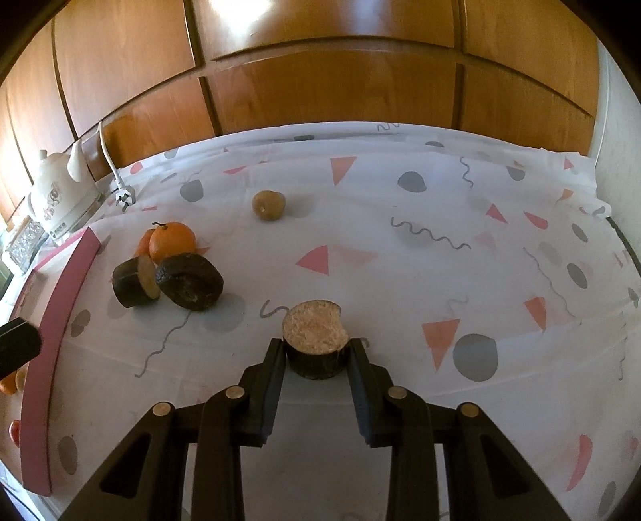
Q1. Tell me whether the dark-skinned cut chunk at (315, 341) is closer to the camera than the patterned tablecloth at (401, 257). Reply YES or NO.
A1. YES.

Q2. When you look at this photo, can you tell me which of the two, the wood-panelled wall at (321, 80) or point (415, 320), is positioned farther away from the camera that took it?
A2. The wood-panelled wall at (321, 80).

Q3. So which is further, point (330, 89) or point (350, 354)?
A3. Point (330, 89).

Q4. Between the patterned tablecloth at (401, 257) and point (258, 475), what's the distance in cm?
A4. 15.7 cm.

Q5. What's the camera depth reading for point (258, 475) in cm?
A5. 8.4 cm.

Q6. How far away from the viewer does point (227, 101) sit in cm?
A6. 29.4 cm.

